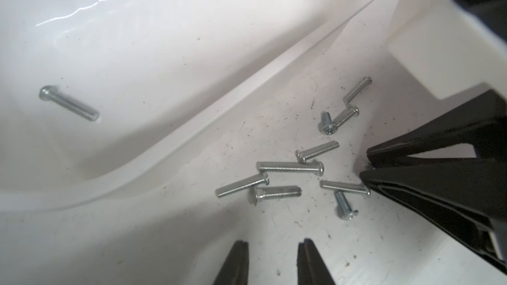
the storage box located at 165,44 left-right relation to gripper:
left
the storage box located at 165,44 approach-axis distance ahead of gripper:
0.117 m
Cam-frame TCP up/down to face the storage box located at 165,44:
up
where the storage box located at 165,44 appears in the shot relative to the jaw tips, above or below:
above
